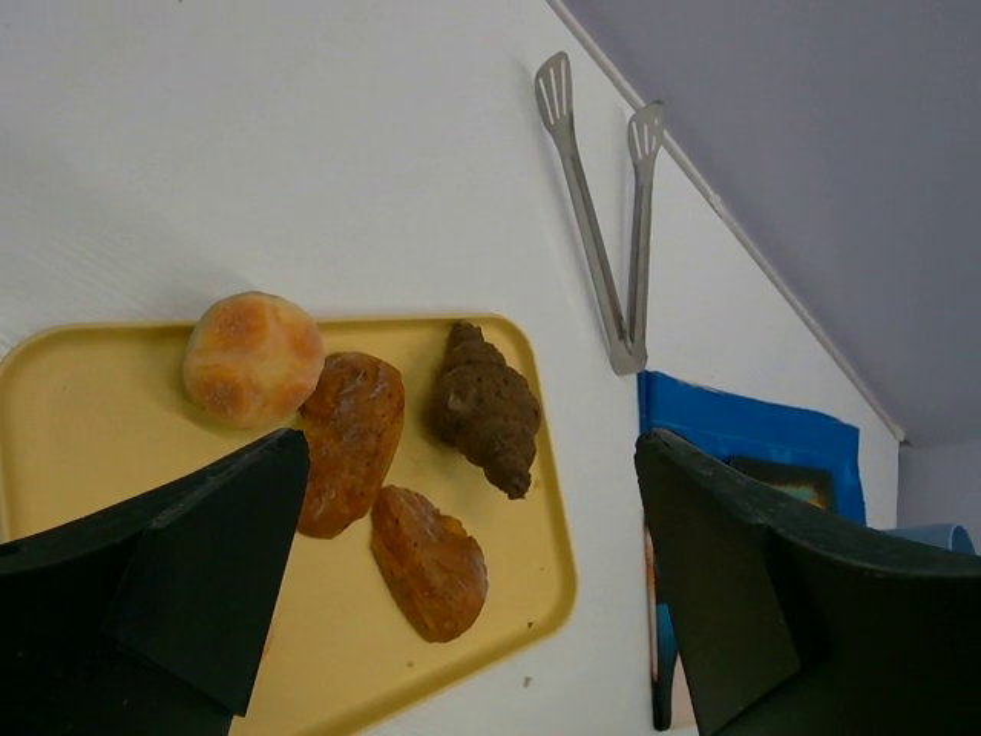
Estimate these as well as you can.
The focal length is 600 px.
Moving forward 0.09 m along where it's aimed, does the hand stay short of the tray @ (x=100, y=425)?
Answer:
No
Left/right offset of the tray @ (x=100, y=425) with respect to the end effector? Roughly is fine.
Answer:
Left: 0.17 m
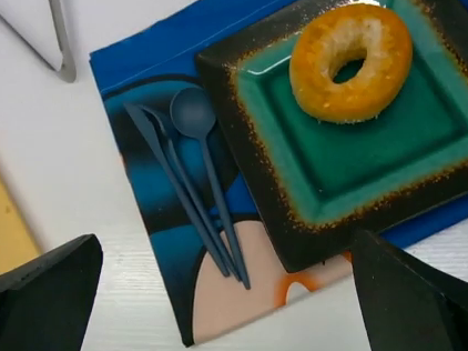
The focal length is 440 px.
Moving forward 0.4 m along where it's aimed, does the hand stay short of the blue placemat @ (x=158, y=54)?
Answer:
No
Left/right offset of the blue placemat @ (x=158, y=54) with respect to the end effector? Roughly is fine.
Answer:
Left: 0.07 m
